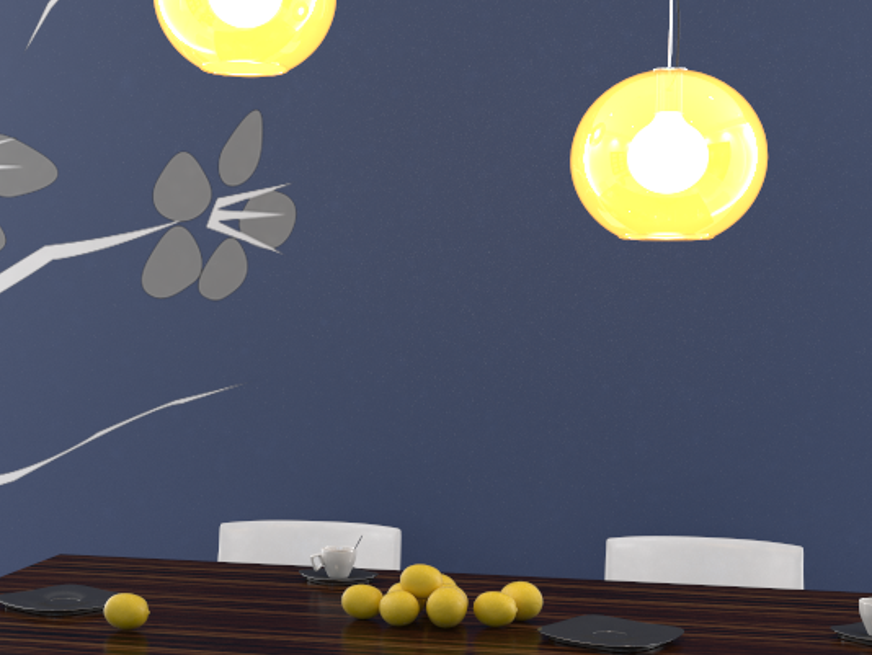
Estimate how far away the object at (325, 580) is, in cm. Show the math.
Opposite edges: (299, 573), (376, 574)
Physical size ≈ 17.4 cm
Size in the image = √((376 - 299)² + (574 - 573)²) = 77 px
Focal length ≈ 1450 px
Distance = focal length · physical size / size in the image = 1450 · 17.4 / 77 = 327.7 cm
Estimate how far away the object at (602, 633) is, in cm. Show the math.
Opposite edges: (547, 625), (669, 642)
Physical size ≈ 22.8 cm
Size in the image = √((669 - 547)² + (642 - 625)²) = 123 px
Distance = focal length · physical size / size in the image = 1450 · 22.8 / 123 = 268.8 cm
